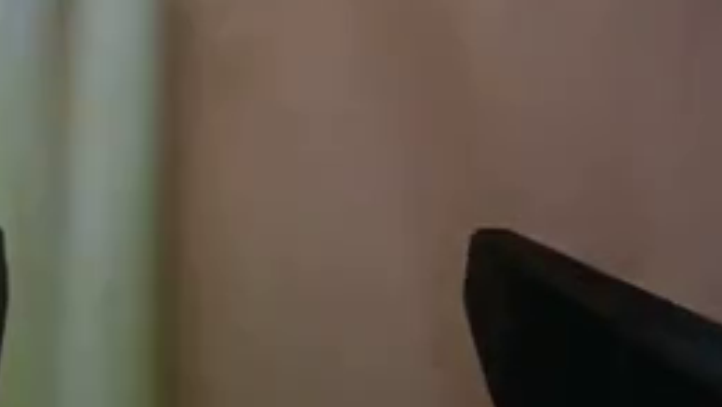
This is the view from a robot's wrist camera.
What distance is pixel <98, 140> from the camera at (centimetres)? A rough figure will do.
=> 14 centimetres
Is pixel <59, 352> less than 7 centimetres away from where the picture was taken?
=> No
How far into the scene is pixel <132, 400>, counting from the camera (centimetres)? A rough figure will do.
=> 14 centimetres
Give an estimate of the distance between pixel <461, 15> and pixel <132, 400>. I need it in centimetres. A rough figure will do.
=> 9 centimetres
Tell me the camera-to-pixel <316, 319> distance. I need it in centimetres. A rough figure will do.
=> 16 centimetres
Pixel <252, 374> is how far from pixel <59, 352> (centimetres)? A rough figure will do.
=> 4 centimetres
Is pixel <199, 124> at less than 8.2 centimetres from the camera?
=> No
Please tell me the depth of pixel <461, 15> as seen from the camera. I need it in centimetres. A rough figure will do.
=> 16 centimetres
